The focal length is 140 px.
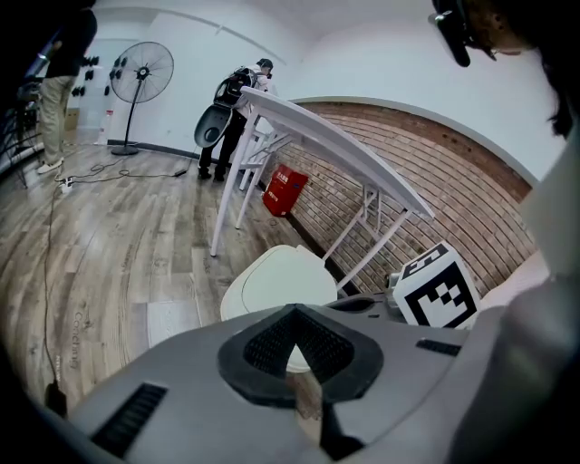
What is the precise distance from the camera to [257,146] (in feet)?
4.588

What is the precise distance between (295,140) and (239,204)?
3.115ft

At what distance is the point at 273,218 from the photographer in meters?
1.439

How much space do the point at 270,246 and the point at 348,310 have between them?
2.860 feet

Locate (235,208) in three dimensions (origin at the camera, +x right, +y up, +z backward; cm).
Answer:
(-52.8, 23.0, -122.2)

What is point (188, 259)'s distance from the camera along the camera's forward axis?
0.597 meters

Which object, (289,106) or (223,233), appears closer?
(289,106)

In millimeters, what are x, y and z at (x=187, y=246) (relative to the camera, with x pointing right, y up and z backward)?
(-579, -71, -651)

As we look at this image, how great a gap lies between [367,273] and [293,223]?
35.62 inches

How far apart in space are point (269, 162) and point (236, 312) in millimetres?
2217

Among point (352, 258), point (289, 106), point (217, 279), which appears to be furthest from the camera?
point (352, 258)

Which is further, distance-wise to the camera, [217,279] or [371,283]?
[371,283]

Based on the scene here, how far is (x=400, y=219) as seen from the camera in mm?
515

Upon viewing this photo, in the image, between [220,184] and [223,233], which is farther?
[220,184]

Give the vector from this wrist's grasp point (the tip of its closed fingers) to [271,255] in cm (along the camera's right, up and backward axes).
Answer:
(-5.8, -0.2, -23.0)

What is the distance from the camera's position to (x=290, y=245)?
1.181 m

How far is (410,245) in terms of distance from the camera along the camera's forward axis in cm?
70.0

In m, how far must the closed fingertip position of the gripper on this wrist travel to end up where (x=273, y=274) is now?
0.195

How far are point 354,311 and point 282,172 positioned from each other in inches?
58.02

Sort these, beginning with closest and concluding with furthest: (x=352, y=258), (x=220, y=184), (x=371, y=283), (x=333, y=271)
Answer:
1. (x=371, y=283)
2. (x=352, y=258)
3. (x=333, y=271)
4. (x=220, y=184)

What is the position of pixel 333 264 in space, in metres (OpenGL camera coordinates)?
(0.362, -0.264, -1.118)

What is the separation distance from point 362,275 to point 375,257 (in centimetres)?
16.6

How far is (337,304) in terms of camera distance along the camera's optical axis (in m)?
0.192

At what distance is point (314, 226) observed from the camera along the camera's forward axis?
4.291ft

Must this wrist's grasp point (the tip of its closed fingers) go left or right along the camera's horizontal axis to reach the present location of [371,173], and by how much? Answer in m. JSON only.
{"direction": "right", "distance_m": 0.282}

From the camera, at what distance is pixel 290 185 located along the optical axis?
1.355 meters

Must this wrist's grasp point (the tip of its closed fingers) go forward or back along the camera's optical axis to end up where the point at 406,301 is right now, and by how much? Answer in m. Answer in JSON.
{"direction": "back", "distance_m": 0.027}
